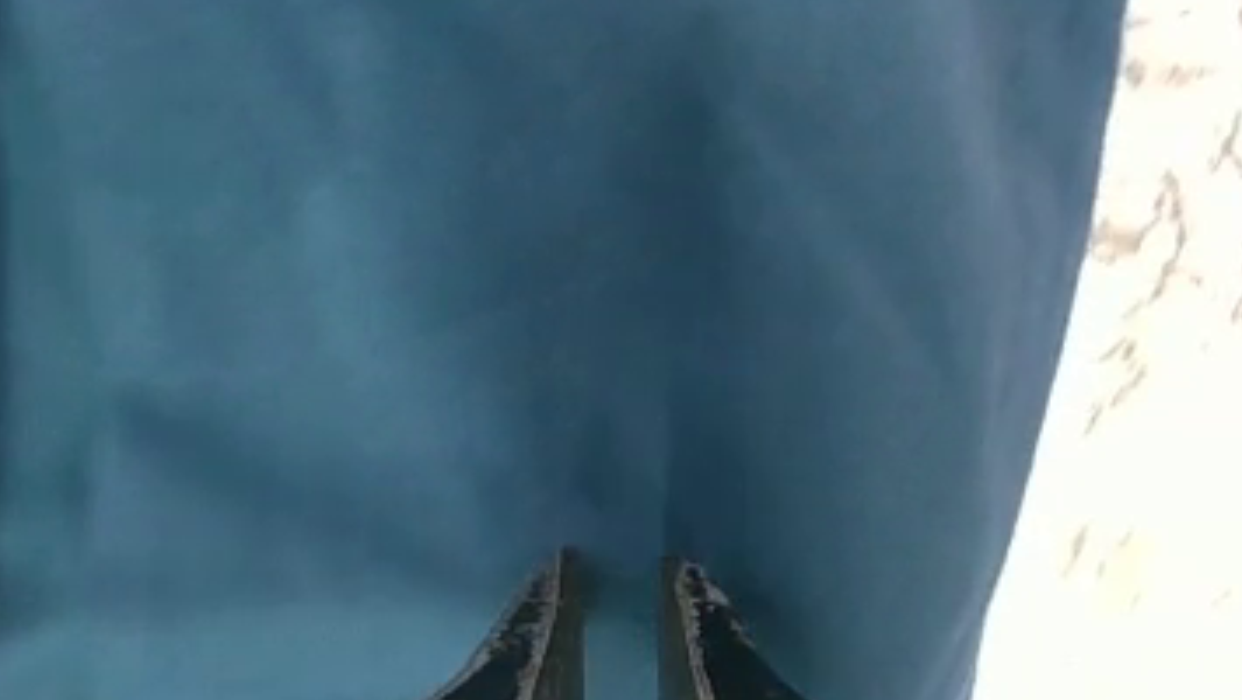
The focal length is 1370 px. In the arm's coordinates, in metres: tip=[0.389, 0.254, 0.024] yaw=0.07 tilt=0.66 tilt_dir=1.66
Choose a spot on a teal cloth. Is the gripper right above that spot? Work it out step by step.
Teal cloth: pixel (250, 103)
Spot straight below the gripper: (618, 593)
Gap right in the image ≈ -0.037 m
Gap up in the image ≈ 0.054 m
Image right, in the arm's axes = (cos(yaw), sin(yaw)) = (cos(0.07), sin(0.07)) = (0.998, 0.070)
Image up, in the arm's axes = (-sin(yaw), cos(yaw)) = (-0.070, 0.998)
Move = gap right × image right + gap up × image up = -0.037 × (0.998, 0.070) + 0.054 × (-0.070, 0.998) = (-0.041, 0.051) m
Target = tip + move = (0.389, 0.254) + (-0.041, 0.051) = (0.348, 0.305) m
Length of the move = √((-0.041)² + 0.051²) = 0.065 m
Lined up (within 0.02 m)? 0.065 ≥ 0.02, so no
